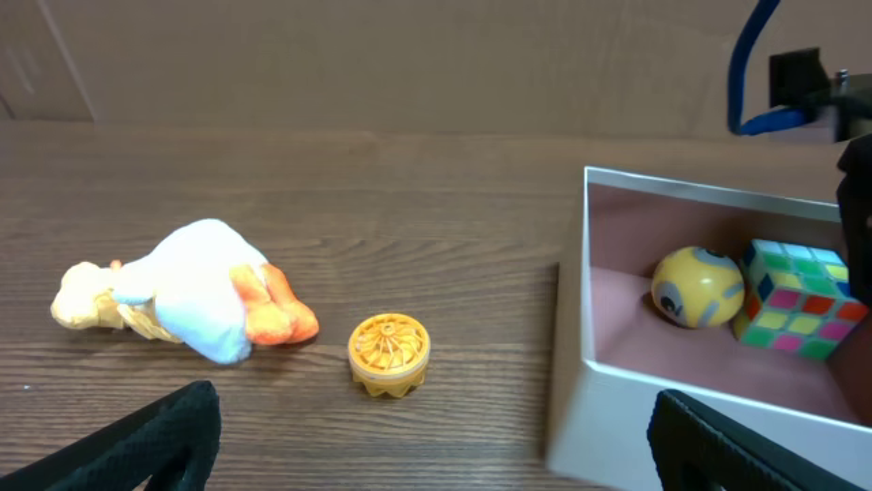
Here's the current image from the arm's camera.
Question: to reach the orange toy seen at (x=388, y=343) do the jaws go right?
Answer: No.

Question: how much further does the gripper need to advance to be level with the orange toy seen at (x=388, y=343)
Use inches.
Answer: 6.0 in forward.

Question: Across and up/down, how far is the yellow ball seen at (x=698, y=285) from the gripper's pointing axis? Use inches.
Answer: The alignment correction needed for the yellow ball seen at (x=698, y=285) in the end effector's frame is 7.0 in to the right and 3.2 in down.

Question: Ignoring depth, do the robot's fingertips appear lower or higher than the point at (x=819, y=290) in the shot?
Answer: The robot's fingertips are lower in the shot.

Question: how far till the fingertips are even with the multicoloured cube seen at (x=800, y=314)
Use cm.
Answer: The multicoloured cube seen at (x=800, y=314): 17.0 cm.

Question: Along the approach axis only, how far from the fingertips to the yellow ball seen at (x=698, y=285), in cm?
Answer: 18.6 cm more.

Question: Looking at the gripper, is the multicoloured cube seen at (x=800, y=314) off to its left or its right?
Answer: I'm going with right.

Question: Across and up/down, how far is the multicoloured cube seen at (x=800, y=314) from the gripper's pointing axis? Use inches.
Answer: Go 9.4 in to the right and 3.7 in down.

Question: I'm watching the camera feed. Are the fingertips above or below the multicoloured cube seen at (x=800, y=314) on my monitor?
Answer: In the image, the fingertips are below the multicoloured cube seen at (x=800, y=314).

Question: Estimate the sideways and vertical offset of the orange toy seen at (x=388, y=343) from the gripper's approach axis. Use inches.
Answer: The sideways and vertical offset from the gripper's axis to the orange toy seen at (x=388, y=343) is 1.2 in to the left and 4.1 in down.

